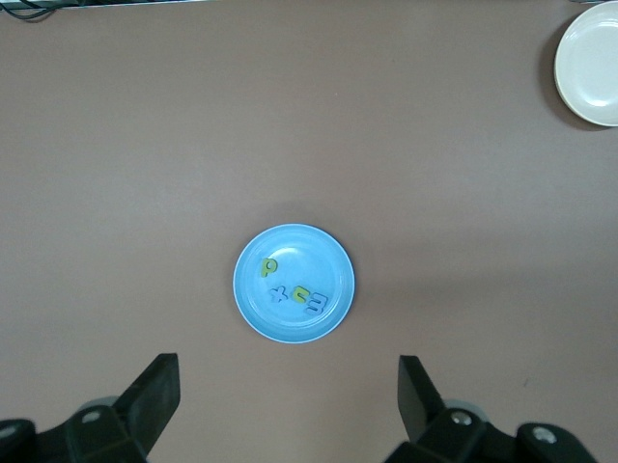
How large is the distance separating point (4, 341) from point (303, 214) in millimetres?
560

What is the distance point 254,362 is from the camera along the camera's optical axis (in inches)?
25.44

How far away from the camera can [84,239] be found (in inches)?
24.91

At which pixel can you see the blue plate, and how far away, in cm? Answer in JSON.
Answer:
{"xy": [329, 257], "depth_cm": 63.1}

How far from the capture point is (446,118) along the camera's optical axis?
2.068ft

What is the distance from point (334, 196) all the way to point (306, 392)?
34.3 centimetres

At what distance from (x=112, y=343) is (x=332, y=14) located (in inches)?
26.51

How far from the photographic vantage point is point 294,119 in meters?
0.627

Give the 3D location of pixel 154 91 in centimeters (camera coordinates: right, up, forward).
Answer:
(-26.3, 24.2, 62.2)

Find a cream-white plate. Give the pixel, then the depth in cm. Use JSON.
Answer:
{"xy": [588, 63], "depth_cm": 61.6}

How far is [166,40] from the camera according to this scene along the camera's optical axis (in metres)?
0.619

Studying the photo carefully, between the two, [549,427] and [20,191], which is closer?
[549,427]

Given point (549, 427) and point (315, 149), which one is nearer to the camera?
point (549, 427)

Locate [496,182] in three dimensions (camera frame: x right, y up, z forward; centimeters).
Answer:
(31.6, 9.0, 63.6)

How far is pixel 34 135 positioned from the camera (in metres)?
0.624

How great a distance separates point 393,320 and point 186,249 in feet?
1.228

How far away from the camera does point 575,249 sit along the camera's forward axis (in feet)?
2.112

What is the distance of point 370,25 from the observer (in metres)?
0.621

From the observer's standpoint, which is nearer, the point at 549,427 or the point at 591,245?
the point at 549,427
